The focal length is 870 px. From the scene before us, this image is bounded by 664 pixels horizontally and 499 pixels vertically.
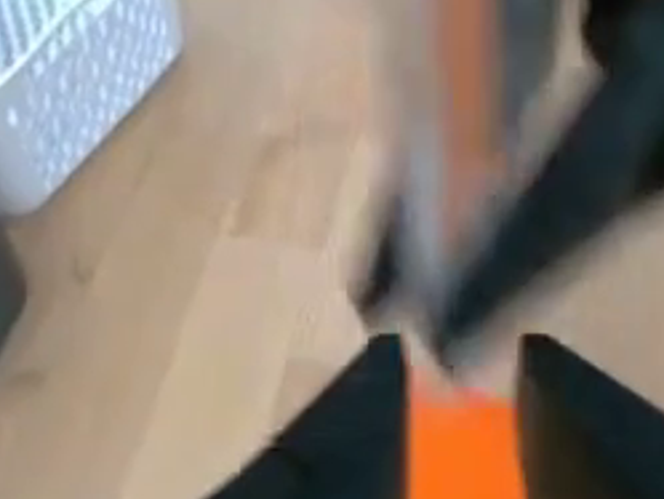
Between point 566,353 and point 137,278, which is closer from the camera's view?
point 566,353

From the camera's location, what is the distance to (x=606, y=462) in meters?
0.073

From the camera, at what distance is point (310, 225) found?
38.0 cm

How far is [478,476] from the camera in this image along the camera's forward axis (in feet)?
1.051

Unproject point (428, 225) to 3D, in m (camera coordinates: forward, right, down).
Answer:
(0.116, 0.013, -0.003)

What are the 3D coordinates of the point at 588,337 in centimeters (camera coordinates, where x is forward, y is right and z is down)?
(34.5, 10.4, 3.5)

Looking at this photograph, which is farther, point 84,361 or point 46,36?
point 84,361

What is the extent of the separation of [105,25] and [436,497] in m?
0.230

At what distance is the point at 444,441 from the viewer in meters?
0.327

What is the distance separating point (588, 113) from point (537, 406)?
4.7 centimetres

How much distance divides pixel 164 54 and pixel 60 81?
0.242 ft

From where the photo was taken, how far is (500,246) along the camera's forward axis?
0.118 meters

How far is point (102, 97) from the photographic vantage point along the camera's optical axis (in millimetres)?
388

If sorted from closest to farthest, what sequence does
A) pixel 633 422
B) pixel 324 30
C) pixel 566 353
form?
pixel 633 422 → pixel 566 353 → pixel 324 30

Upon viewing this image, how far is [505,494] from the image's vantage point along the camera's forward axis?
0.317 m

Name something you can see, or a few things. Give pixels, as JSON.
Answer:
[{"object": "blurred brush", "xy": [433, 20]}]

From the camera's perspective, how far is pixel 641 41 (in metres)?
0.118

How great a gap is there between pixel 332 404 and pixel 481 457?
253 mm
